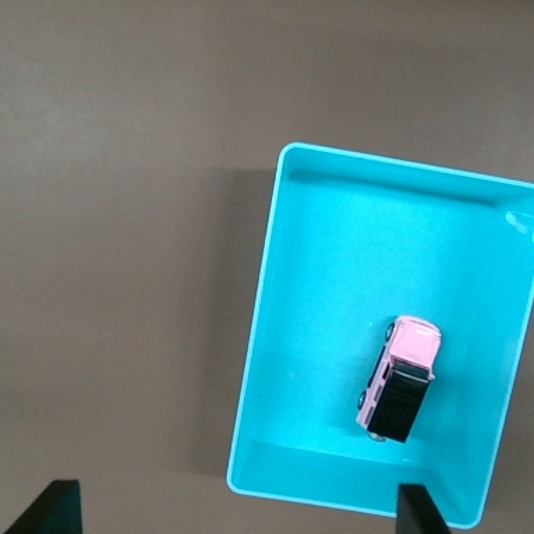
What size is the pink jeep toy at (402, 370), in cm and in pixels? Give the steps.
Real size ≈ 13.0 cm
Edge pixels: (375, 439), (423, 321)
Size in pixels = √((423 - 375)² + (439 - 321)²) = 127 px
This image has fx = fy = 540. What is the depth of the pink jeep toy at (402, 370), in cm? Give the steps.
Depth = focal length · real size / size in pixels = 540 · 13.0 / 127 = 55.3 cm
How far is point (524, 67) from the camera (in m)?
0.544
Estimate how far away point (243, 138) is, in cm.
55.4
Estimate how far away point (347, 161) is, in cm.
47.2
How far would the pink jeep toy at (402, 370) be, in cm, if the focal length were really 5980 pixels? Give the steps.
Depth = focal length · real size / size in pixels = 5980 · 13.0 / 127 = 612.1 cm
